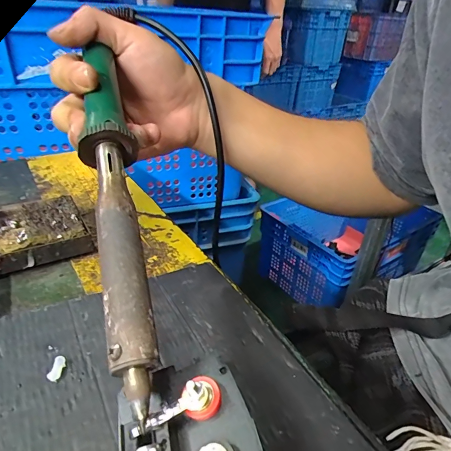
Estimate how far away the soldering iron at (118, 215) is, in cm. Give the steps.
Edge pixels: (101, 43), (140, 430)
True size parallel to the image plane ≈ 20.4 cm
Apparent size = √((140 − 101)² + (430 − 43)²) = 389 px
Focal length ≈ 360 px
Distance = focal length × true size / apparent size = 360 × 20.4 / 389 = 18.9 cm
